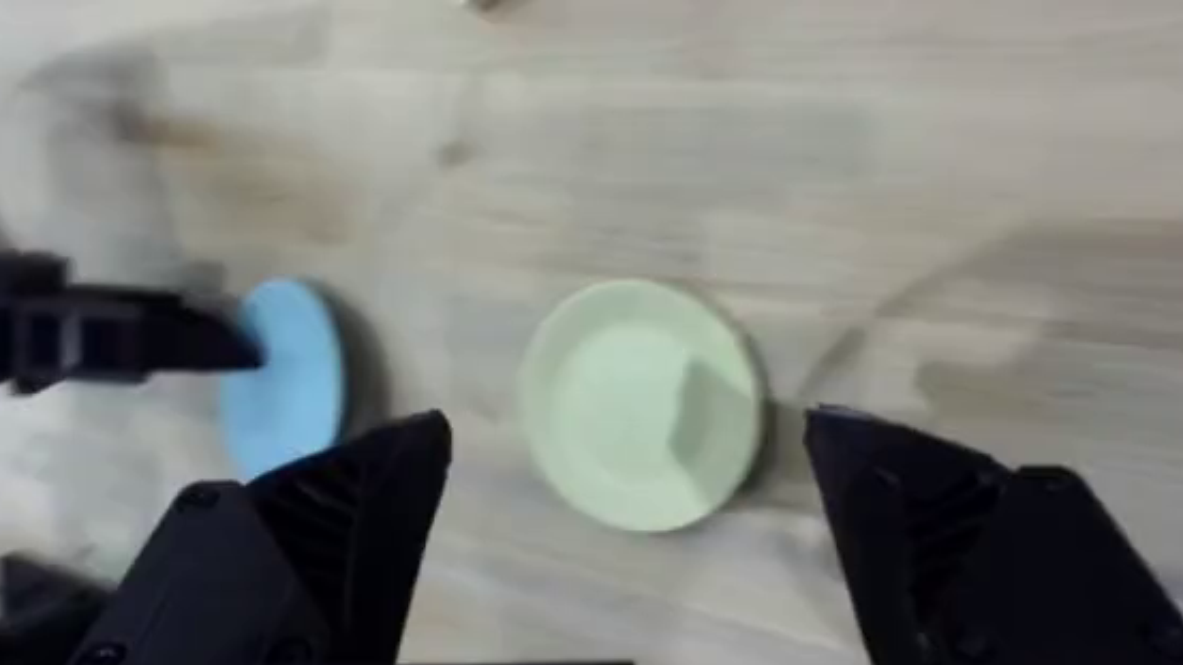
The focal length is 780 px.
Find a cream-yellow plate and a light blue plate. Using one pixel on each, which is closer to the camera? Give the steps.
Cream-yellow plate: pixel (640, 383), depth ≈ 35.3 cm
Light blue plate: pixel (283, 398), depth ≈ 42.8 cm
Comparison: 35.3 < 42.8
Closer: cream-yellow plate
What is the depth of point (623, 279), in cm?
35.7
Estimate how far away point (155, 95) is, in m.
0.455
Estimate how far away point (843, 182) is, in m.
0.318
